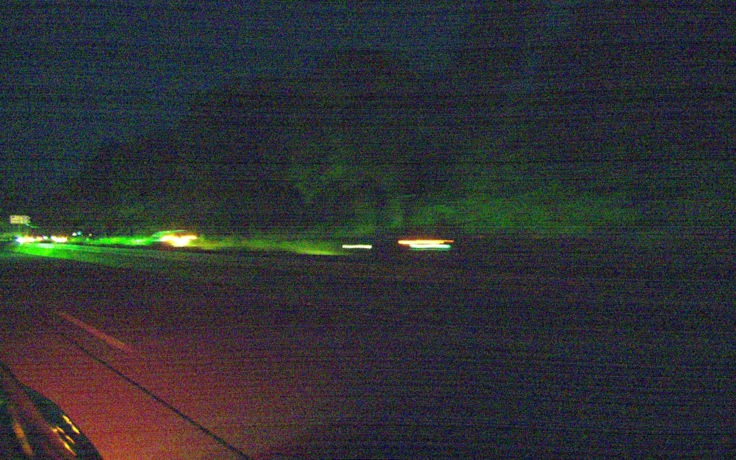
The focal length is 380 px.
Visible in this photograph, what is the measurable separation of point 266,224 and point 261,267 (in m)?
36.1

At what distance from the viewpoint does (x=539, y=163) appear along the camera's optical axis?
2437 cm

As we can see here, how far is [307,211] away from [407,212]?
13.0 m

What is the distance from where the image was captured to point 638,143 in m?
22.9

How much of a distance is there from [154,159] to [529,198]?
50.7 metres

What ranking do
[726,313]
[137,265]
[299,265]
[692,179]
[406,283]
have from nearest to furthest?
1. [726,313]
2. [406,283]
3. [299,265]
4. [137,265]
5. [692,179]

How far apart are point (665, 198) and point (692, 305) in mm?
22259

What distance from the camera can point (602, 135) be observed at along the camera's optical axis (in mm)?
27580

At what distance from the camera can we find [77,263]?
20105mm

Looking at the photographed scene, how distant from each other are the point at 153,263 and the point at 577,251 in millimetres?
14969

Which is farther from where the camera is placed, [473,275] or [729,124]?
[729,124]

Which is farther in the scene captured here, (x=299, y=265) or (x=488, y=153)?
(x=488, y=153)

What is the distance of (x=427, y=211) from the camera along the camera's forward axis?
30404 mm

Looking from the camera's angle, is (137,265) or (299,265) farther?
(137,265)

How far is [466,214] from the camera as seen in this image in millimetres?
30220

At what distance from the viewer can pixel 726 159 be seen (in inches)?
847

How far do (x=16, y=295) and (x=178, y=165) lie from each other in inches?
1802

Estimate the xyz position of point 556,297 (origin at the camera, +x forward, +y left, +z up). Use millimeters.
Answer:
(6335, -3209, -1113)

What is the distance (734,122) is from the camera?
2265 cm

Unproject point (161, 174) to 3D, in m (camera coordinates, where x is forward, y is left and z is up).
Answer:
(57.34, 30.15, 7.81)

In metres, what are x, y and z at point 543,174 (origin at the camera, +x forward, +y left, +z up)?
(24.64, -11.67, 3.40)

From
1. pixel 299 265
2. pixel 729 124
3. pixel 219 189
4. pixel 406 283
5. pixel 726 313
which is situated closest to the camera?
pixel 726 313

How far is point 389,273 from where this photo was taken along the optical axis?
7.67 metres
